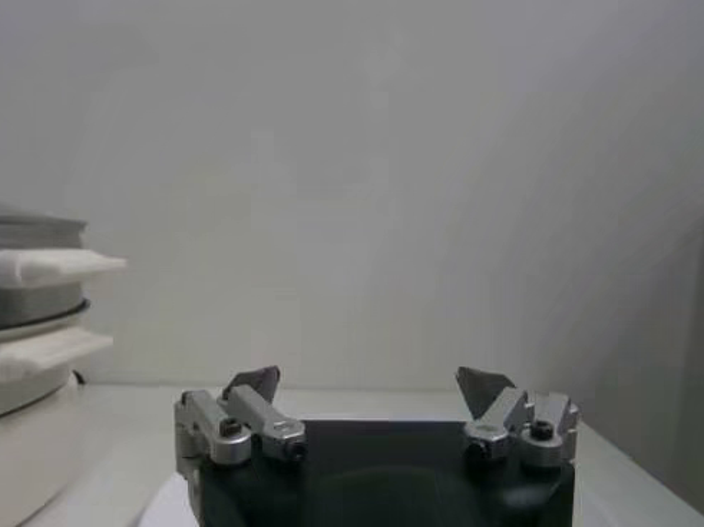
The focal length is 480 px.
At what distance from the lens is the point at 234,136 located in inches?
25.37

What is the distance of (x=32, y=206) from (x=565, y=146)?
28.99 inches

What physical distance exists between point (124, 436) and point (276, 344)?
0.764 ft

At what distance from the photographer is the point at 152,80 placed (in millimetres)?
636

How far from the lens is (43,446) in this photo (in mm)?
335

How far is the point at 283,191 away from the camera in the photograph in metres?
0.652

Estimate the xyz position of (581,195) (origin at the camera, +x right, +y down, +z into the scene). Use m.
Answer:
(0.318, -0.094, 0.662)

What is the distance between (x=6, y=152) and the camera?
636 millimetres

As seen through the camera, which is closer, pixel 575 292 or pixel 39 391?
pixel 39 391

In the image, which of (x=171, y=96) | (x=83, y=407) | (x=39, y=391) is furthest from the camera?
(x=171, y=96)

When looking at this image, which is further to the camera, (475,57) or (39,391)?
(475,57)

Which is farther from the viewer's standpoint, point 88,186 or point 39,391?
point 88,186

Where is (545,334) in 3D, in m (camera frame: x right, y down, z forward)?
(0.275, 0.101, 0.676)

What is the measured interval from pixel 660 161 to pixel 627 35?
17.7 centimetres

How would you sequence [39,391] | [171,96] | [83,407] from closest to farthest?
[39,391] → [83,407] → [171,96]

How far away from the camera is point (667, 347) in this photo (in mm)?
683

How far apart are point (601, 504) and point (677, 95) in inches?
22.07

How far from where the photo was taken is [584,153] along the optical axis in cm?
65.7

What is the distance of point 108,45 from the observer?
631 mm

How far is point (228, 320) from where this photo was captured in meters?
0.662

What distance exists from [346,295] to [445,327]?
0.481 ft

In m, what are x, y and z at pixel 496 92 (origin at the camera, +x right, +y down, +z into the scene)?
(0.196, -0.232, 0.647)

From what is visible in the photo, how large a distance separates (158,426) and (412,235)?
39.3cm
